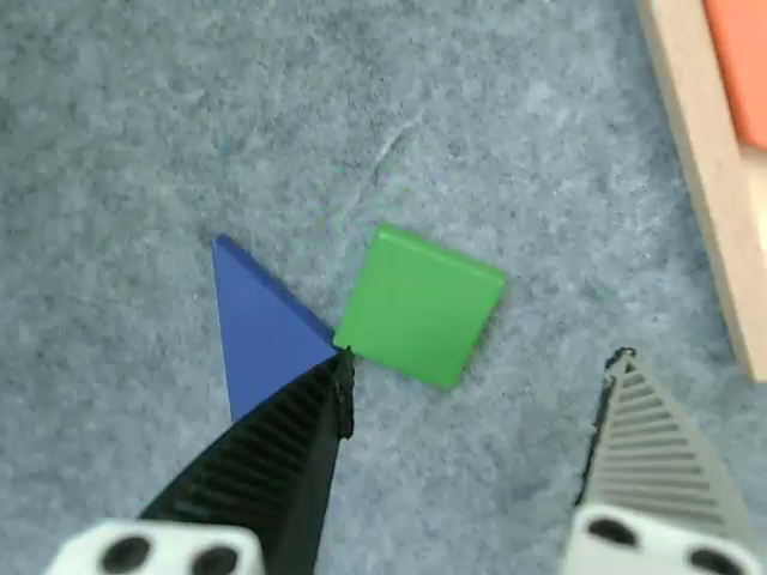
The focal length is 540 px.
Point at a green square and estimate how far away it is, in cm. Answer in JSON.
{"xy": [422, 302], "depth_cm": 14.0}
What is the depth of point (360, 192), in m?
0.141
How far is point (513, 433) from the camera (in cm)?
16.3
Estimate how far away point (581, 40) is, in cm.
12.5
